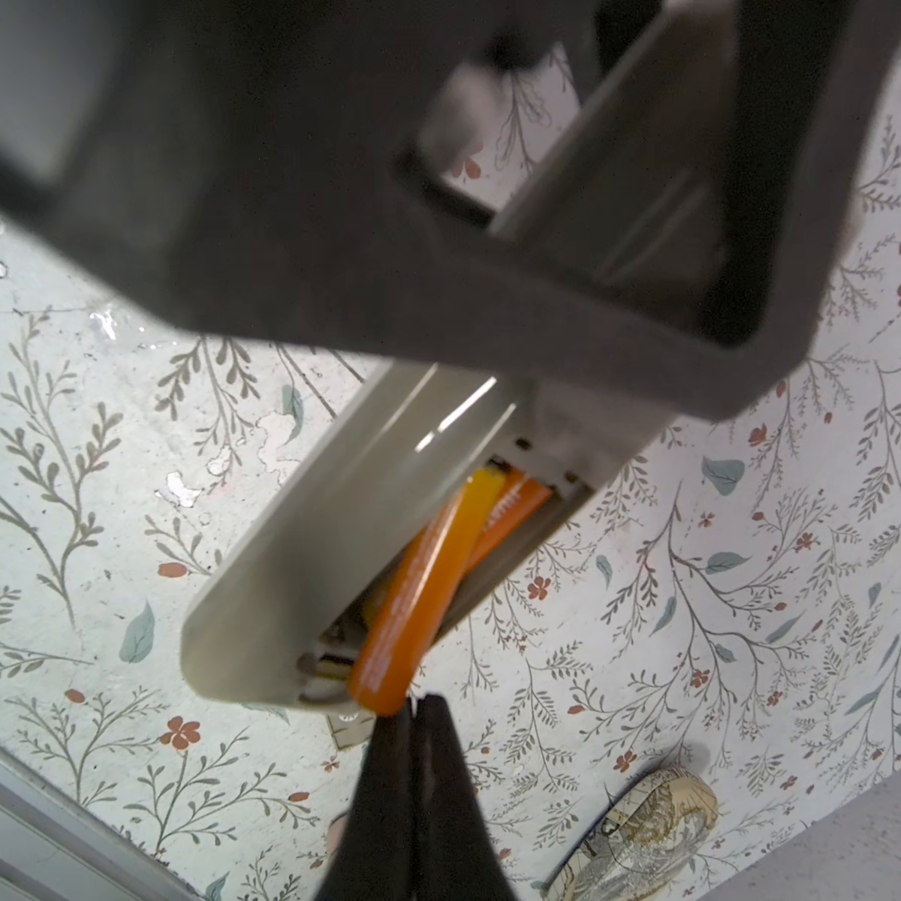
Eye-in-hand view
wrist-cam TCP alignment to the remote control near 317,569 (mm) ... 14 left, 35 up
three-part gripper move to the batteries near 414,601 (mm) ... 1 right, 28 up, 1 forward
